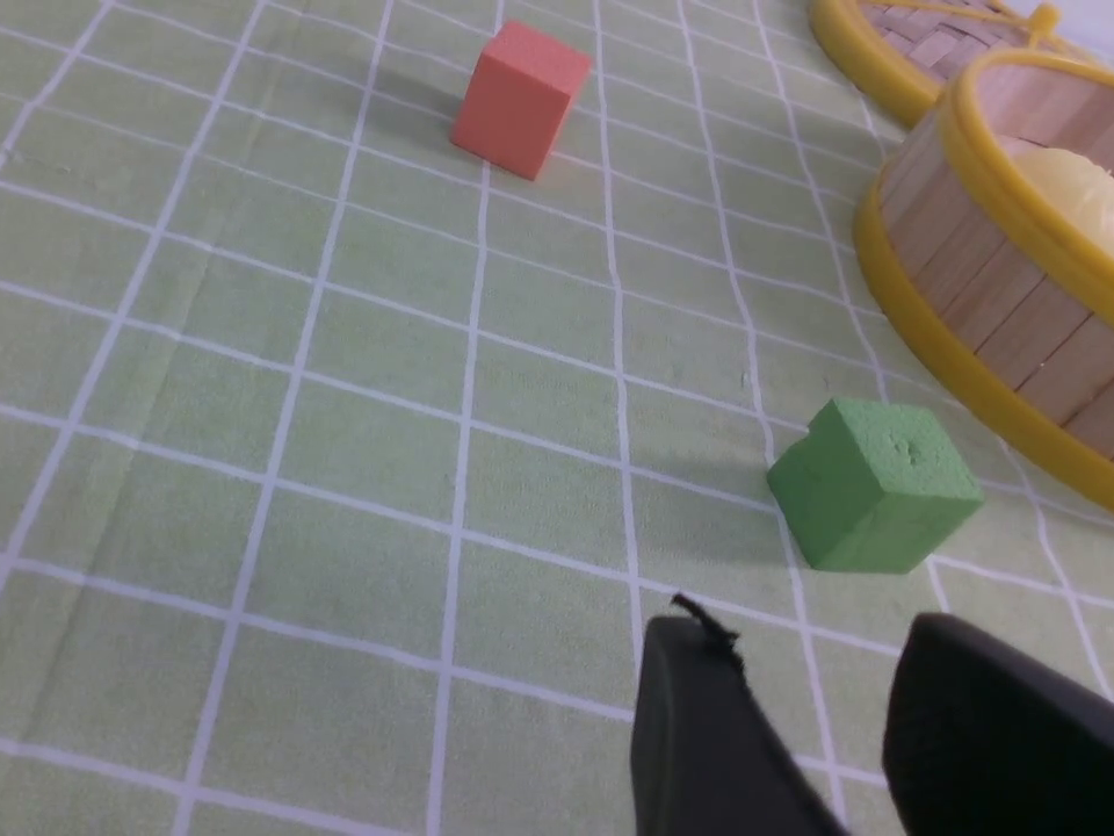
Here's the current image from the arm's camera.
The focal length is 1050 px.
> How far back from the lens is the basket at (x=1006, y=300)? I need it in millimeters. A rough figure will do.
about 352 millimeters
> Of the yellow bun and the green cube, which one is farther from the camera?
the yellow bun
> How wide does the hand have to open to take the green cube? I need it in millimeters. A rough figure will do.
about 51 millimeters
> Kindly provide the distance between the basket at (x=1006, y=300) and the yellow bun at (x=1073, y=184). I need it in millimeters. A rough figure will do.
about 65 millimeters
